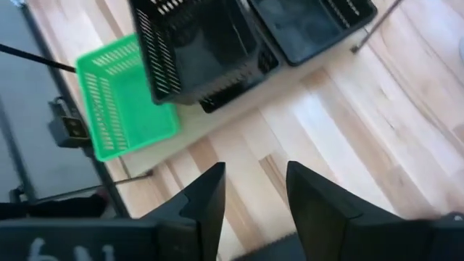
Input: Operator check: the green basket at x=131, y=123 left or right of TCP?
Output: The answer is left.
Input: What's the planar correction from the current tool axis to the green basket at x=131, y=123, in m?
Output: Go 0.176 m left and 0.067 m down.
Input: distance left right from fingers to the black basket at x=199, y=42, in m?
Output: 0.064 m left, roughly.
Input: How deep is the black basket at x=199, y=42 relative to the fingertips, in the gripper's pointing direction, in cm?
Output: 30.7 cm from the fingertips.
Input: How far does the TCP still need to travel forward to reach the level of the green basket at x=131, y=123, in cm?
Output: Roughly 27.0 cm ahead of the tips.
